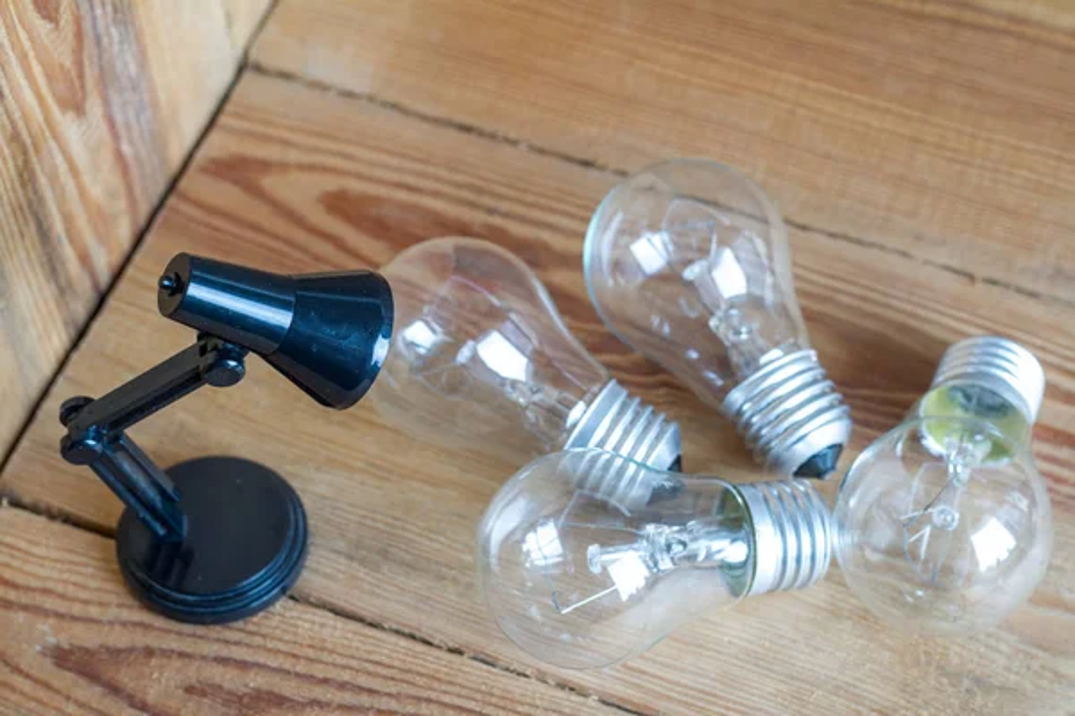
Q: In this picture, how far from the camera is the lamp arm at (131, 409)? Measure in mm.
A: It's 456 millimetres away.
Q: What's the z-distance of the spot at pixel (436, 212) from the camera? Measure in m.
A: The spot at pixel (436, 212) sits about 0.571 metres away.
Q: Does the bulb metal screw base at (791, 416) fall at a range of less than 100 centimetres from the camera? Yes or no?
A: Yes
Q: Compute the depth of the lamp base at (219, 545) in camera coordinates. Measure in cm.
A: Roughly 50.5 centimetres from the viewpoint.
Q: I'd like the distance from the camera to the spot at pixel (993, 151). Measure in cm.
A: 58.7 centimetres.
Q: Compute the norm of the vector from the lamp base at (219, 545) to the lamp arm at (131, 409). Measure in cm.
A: Roughly 6.2 centimetres in a straight line.
